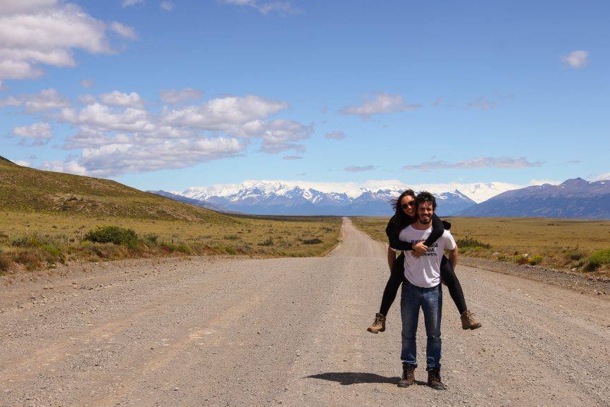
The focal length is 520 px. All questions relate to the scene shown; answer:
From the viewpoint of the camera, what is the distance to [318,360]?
24.9 ft

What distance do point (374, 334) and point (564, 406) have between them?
4.14 metres

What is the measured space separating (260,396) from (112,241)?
2234 centimetres

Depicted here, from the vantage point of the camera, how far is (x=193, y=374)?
677 centimetres

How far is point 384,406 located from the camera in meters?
5.72

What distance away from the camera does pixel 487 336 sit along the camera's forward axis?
30.9ft

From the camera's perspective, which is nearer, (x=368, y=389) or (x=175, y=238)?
(x=368, y=389)

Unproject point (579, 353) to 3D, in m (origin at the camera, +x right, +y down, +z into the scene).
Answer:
(4.33, 2.37, 8.17)

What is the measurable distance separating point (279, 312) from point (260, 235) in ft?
203

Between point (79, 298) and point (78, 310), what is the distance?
6.49 feet

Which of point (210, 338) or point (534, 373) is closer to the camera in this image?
point (534, 373)

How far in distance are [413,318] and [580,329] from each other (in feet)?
18.2

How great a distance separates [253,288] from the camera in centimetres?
1578

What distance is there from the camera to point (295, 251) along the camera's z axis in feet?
154

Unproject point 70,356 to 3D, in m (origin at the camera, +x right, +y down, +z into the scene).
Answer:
(-3.41, 2.23, 7.53)

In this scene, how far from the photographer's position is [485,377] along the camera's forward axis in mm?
6839

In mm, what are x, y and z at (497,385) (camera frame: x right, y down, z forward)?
(2404, 2269, 6460)

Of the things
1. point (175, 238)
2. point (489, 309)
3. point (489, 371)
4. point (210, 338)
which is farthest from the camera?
point (175, 238)

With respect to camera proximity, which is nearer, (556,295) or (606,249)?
(556,295)

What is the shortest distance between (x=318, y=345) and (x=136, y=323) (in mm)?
3854

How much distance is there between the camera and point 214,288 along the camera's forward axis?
15682 mm

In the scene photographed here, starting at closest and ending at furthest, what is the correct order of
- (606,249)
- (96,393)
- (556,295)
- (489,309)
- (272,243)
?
(96,393)
(489,309)
(556,295)
(606,249)
(272,243)

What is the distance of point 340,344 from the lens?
8633 millimetres
